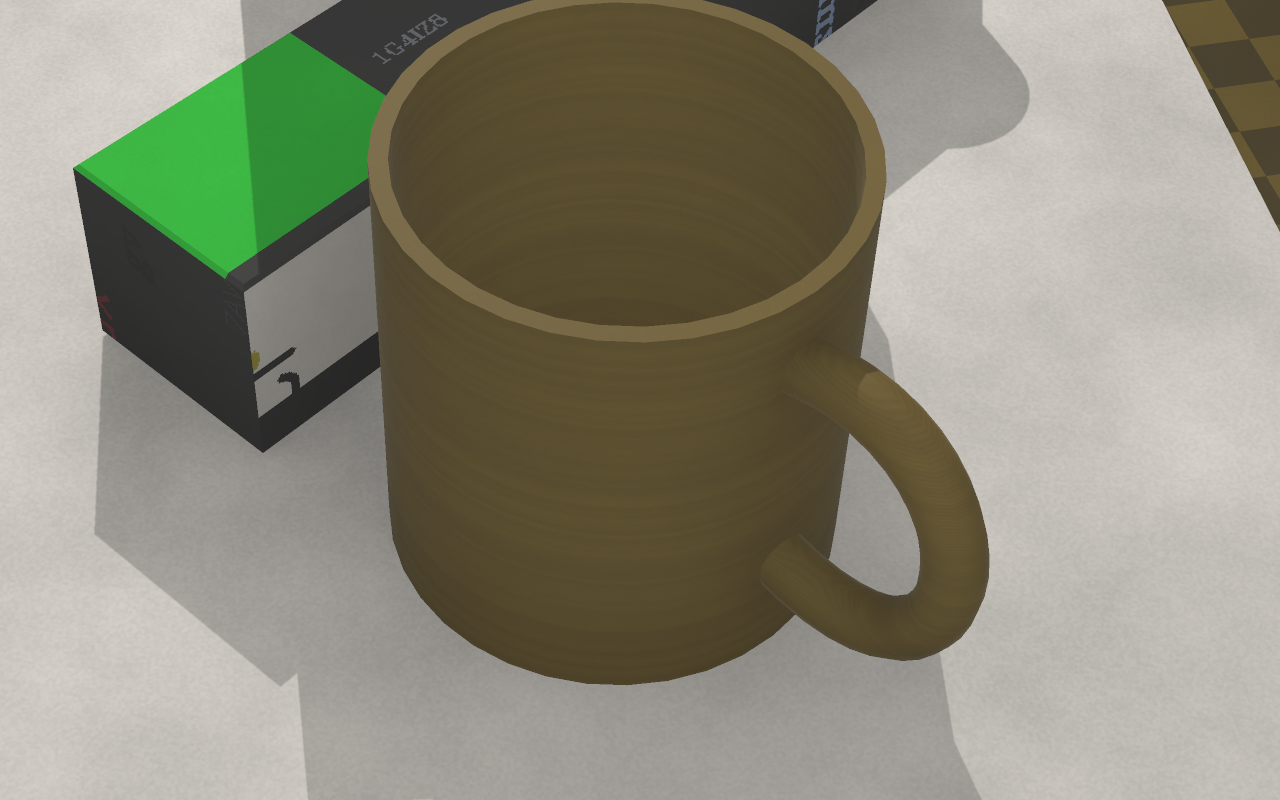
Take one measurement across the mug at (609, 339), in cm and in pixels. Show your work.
True size: about 7.4 cm
Endpoints: (380, 360), (865, 317)
Size in the image = sqrt((865 - 380)^2 + (360 - 317)^2) = 487 px
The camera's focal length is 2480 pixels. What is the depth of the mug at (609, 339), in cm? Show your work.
Depth = focal length * true size / size in the image = 2480 * 7.4 / 487 = 37.7 cm
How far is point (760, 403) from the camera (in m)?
0.358
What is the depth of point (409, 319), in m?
0.360
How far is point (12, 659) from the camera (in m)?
0.399
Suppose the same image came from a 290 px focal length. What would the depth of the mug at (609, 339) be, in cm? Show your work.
Depth = focal length * true size / size in the image = 290 * 7.4 / 487 = 4.4 cm
